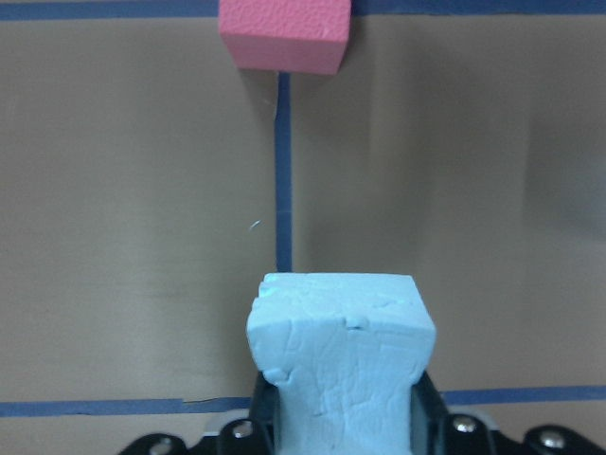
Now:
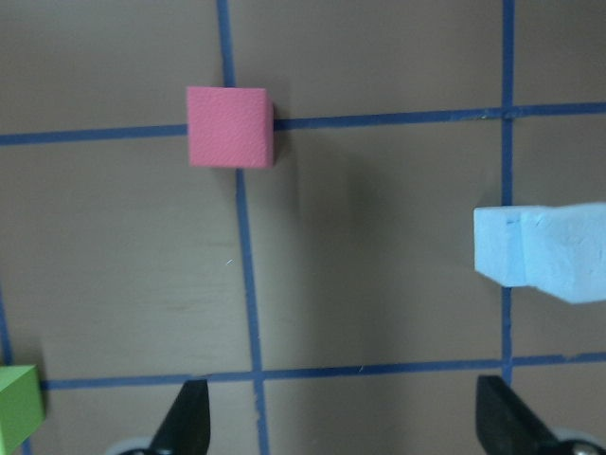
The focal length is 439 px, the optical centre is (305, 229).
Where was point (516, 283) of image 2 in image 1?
out of view
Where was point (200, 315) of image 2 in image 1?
[204, 306]
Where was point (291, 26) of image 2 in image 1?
out of view
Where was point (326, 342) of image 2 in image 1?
hidden
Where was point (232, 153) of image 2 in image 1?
[289, 13]
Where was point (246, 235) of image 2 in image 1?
[286, 183]
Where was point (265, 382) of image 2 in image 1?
hidden
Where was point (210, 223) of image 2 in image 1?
[231, 160]
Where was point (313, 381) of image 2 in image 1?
hidden
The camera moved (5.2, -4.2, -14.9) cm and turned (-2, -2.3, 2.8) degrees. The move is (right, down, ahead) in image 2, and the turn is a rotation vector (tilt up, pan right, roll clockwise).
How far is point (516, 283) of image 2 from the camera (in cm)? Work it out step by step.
Same point in image 1: out of view, so can't triangulate
Depth by eye: about 35.2 cm
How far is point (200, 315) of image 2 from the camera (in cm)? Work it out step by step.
Same point in image 1: (204, 306)
Lens distortion: small
With the camera's turn undone = (204, 306) rotated by (2, 2.3, -2.8) degrees = (226, 294)
Parallax in x = 226 - 200 = 26 px
Pixels from centre = 226 - 305 = -79 px
Depth = (focal length * move right - pixels from centre * move ahead) / parallax = (439 * 5.2 - (-79) * (-14.9)) / 26 = (2282.8 - 1177.1) / 26 = 1105.7 / 26 = 42.5 cm
